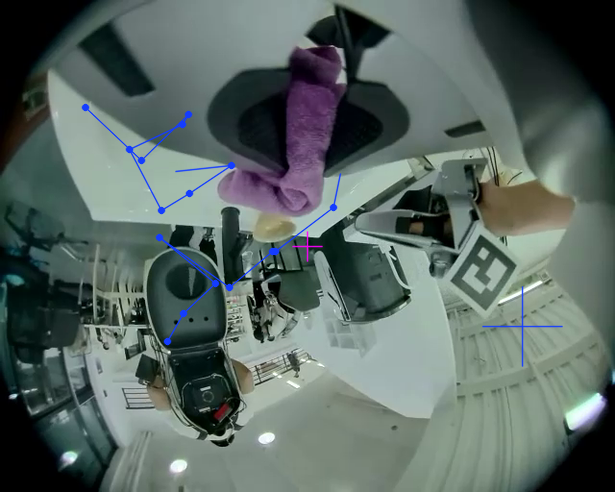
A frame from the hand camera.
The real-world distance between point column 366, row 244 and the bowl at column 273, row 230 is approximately 0.918 m.
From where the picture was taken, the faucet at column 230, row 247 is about 0.262 m away.
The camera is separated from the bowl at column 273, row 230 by 0.395 m.
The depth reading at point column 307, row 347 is 3.216 m.
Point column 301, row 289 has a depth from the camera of 1.267 m.
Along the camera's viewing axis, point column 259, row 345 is 4.024 m out.
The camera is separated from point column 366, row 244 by 1.109 m.
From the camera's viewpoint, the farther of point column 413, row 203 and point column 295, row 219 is point column 295, row 219.
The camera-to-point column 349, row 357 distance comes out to 2.153 m.
